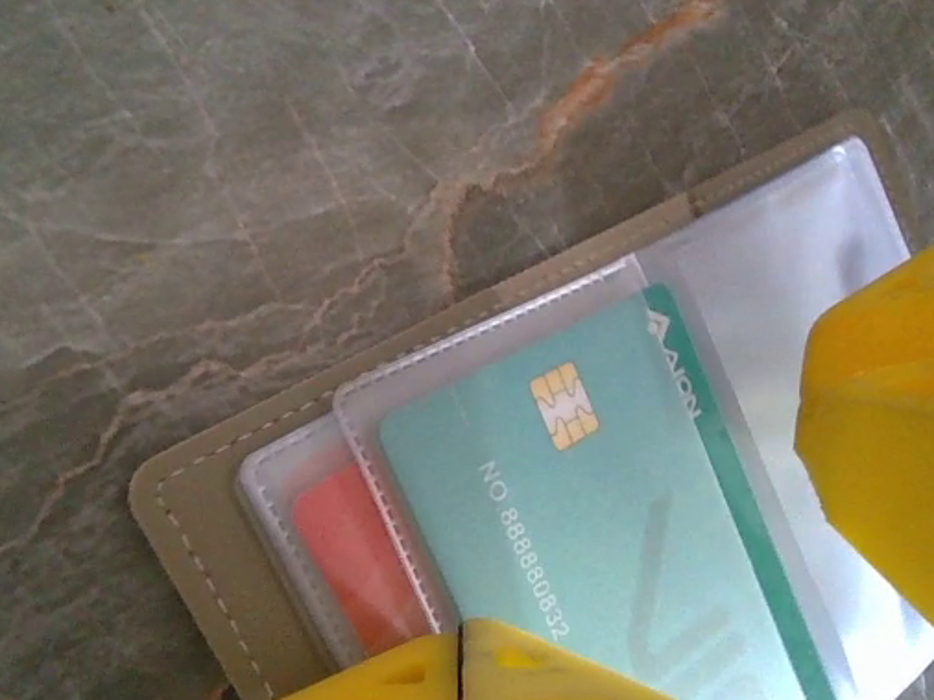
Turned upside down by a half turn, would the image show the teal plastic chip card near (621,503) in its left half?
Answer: yes
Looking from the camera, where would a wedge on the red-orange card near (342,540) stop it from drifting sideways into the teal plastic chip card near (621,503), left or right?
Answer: right
